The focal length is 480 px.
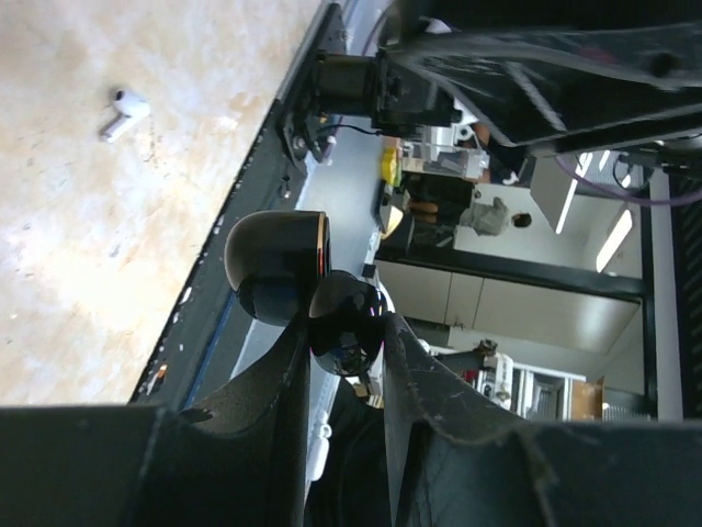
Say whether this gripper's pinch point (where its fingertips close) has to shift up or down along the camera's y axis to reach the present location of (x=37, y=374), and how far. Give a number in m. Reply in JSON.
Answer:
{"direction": "down", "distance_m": 0.036}

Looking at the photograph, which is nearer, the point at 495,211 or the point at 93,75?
the point at 93,75

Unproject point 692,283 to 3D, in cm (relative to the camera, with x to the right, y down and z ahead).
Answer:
(280.1, 16.6, 386.2)

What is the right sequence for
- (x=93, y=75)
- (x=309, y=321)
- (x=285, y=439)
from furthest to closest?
(x=93, y=75)
(x=309, y=321)
(x=285, y=439)

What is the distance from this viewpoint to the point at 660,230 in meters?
4.224

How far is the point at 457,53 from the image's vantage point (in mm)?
149

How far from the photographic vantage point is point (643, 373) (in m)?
3.953

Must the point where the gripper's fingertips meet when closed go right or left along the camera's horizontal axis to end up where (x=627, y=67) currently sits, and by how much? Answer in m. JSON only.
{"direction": "right", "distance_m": 0.088}

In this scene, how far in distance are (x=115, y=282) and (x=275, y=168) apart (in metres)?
0.223

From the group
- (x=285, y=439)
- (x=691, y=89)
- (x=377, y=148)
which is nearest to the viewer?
(x=285, y=439)

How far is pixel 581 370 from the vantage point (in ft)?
13.900

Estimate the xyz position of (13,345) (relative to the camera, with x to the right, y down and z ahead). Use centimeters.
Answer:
(-15.6, 3.8, 21.5)

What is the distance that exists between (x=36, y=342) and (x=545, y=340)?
16.100ft

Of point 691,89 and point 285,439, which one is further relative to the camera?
point 691,89

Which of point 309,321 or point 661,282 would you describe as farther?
point 661,282

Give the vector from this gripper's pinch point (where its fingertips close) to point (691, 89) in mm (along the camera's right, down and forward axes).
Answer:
(116, -78, 10)

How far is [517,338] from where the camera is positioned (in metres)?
4.647

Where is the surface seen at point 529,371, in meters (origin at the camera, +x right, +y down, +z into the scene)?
(1.474, 0.894, 3.920)

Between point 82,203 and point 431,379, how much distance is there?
21.8cm

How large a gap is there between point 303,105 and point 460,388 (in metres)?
0.437

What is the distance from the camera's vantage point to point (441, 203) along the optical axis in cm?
478.1

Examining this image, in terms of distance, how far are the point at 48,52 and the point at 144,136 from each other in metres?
0.073

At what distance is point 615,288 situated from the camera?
4072 mm

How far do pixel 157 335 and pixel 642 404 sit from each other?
4417mm

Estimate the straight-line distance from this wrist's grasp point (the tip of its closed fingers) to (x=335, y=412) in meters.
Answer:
0.931

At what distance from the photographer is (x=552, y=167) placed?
45.58 inches

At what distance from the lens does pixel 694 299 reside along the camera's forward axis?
3.776 meters
